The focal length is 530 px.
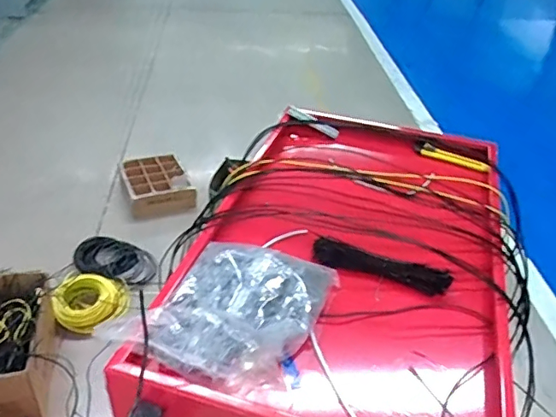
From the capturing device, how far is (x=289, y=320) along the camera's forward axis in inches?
23.70

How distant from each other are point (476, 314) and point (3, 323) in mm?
1338

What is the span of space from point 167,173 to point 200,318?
1.803 metres

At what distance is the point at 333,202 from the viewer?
30.82 inches

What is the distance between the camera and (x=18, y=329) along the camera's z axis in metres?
1.505

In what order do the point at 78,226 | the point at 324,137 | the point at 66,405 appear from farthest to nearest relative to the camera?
the point at 78,226 → the point at 66,405 → the point at 324,137

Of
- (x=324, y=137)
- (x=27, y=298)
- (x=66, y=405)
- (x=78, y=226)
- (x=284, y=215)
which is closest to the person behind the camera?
(x=284, y=215)

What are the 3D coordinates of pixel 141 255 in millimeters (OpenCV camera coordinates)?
(-503, 174, 1950)

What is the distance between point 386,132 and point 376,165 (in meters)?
0.147

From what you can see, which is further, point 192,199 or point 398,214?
point 192,199

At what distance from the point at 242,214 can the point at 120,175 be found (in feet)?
5.545

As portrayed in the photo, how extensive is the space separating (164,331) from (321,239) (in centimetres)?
28.4

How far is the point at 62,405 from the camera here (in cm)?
141.6

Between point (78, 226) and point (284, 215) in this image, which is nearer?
point (284, 215)

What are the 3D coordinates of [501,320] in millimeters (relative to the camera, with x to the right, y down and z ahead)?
(284, 143, 674)

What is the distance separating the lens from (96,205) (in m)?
2.222

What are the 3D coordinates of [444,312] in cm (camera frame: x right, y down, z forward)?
(21.5, 13.4, 68.4)

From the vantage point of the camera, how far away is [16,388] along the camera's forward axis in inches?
51.47

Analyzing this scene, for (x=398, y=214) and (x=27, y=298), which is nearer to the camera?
(x=398, y=214)

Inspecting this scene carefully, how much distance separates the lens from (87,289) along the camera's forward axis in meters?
1.779

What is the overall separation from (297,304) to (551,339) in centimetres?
146.7

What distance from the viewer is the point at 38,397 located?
1.404 metres

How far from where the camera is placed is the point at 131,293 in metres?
1.801
